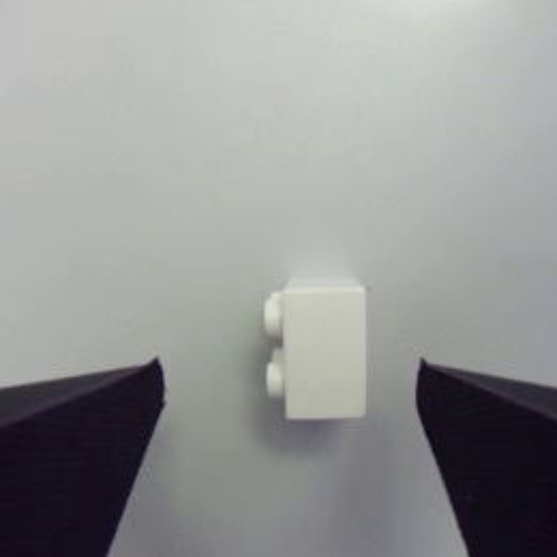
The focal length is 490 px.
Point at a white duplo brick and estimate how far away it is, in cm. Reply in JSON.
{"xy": [320, 348], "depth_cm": 10.9}
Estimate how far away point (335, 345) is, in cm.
10.9
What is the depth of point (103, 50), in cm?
14.2
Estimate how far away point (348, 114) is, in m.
0.138
